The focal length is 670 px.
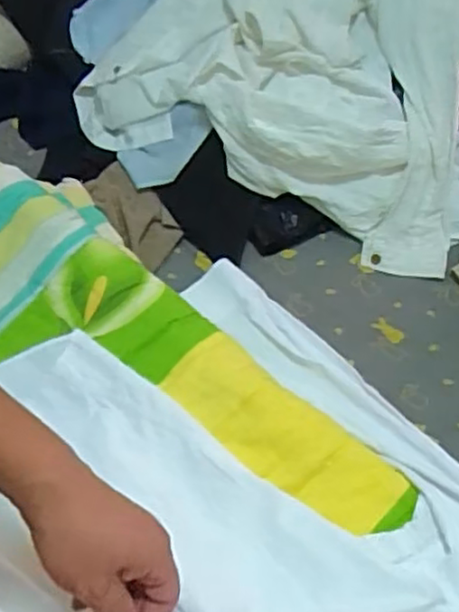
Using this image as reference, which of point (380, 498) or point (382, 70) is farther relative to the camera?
point (382, 70)

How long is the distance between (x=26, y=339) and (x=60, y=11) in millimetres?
659

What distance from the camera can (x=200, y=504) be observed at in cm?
61.4

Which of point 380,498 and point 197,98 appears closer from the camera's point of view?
point 380,498

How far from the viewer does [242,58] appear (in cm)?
95.3

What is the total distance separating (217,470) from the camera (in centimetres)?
62.8

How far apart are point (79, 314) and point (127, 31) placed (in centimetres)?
55.1

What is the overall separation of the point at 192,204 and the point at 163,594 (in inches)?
23.55

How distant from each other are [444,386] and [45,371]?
1.499ft

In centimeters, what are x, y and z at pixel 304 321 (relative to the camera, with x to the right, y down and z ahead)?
(9.8, 1.8, 85.9)

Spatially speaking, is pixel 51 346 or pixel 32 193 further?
pixel 32 193

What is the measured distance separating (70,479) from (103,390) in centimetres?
25.7

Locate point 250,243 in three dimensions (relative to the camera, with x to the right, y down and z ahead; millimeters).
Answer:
(31, -89, 945)

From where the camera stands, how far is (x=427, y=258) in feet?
2.919

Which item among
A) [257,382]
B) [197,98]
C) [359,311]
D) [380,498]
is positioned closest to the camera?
[380,498]

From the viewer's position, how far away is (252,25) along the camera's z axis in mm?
948

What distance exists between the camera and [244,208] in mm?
954

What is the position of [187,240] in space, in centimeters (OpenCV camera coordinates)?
(-5.8, -9.4, 95.1)

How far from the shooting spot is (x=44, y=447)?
433 mm

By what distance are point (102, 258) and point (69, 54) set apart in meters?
0.515

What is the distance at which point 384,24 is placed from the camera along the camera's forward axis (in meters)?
0.944

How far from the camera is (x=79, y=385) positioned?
0.704 m

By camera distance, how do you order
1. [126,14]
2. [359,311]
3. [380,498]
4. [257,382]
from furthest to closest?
[126,14]
[359,311]
[257,382]
[380,498]
